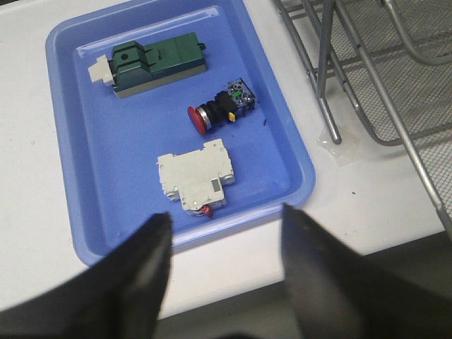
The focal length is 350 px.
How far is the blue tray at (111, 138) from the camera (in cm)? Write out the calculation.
Actual size ~ 26.1 cm
Edges: (58, 141), (285, 104)
Apparent size = sqrt((285 - 58)**2 + (141 - 104)**2) = 230 px
Distance from the camera = focal length * actual size / apparent size = 350 * 26.1 / 230 = 39.7 cm
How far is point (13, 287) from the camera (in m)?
0.374
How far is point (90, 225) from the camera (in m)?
0.369
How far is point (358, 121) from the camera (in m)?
0.408
